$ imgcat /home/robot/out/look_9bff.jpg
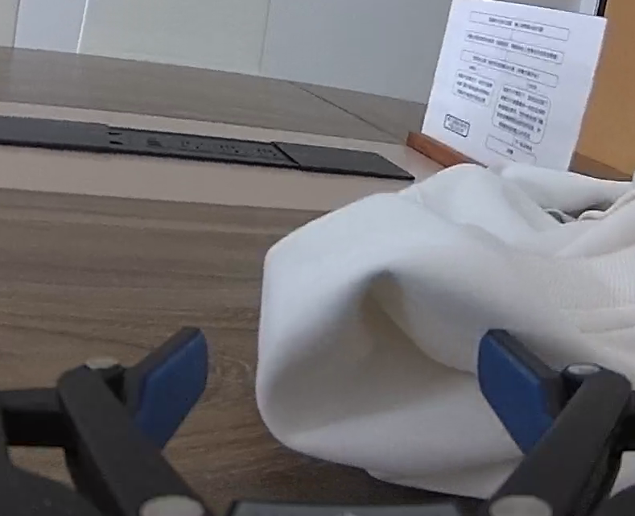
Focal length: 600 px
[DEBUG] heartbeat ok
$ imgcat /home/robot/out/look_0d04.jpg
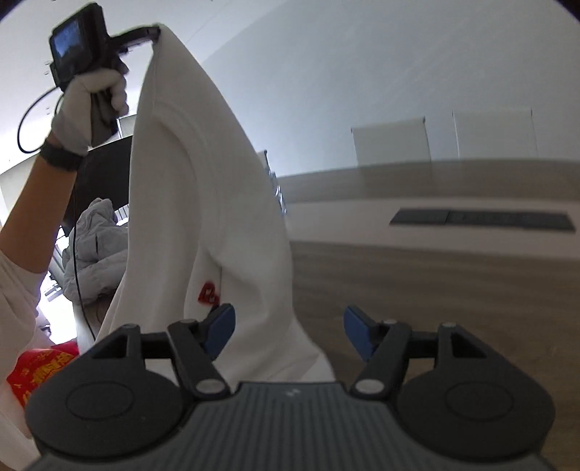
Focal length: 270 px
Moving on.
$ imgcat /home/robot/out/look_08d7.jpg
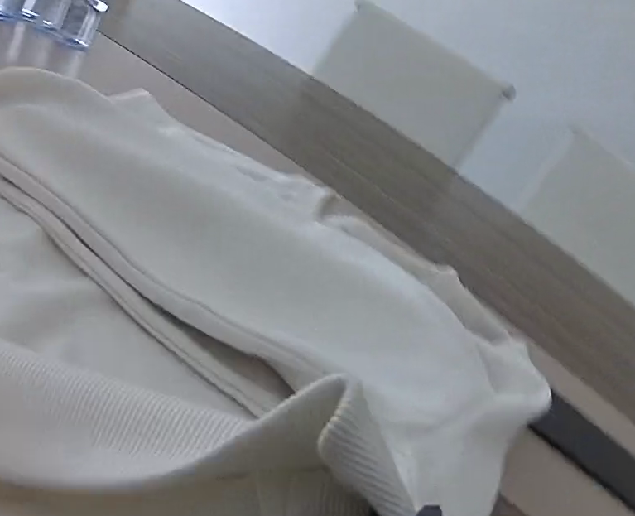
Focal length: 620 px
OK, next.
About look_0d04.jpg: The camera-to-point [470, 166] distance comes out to 0.91 m.
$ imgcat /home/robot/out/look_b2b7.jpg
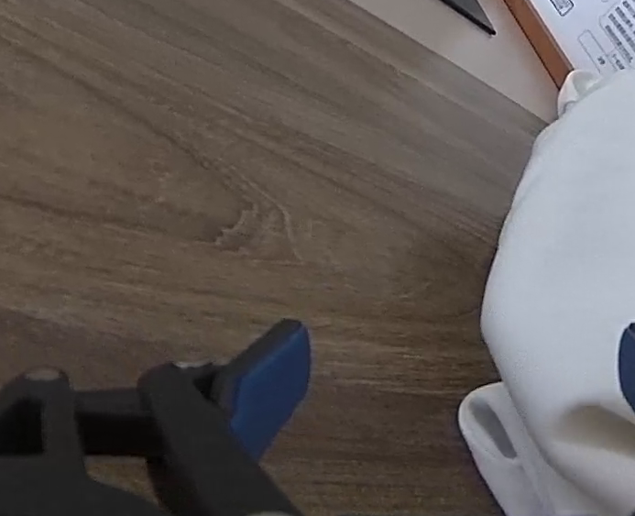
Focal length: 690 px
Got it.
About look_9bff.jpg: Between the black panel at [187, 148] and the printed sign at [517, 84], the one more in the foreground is the black panel.
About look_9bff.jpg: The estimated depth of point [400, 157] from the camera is 0.70 m.
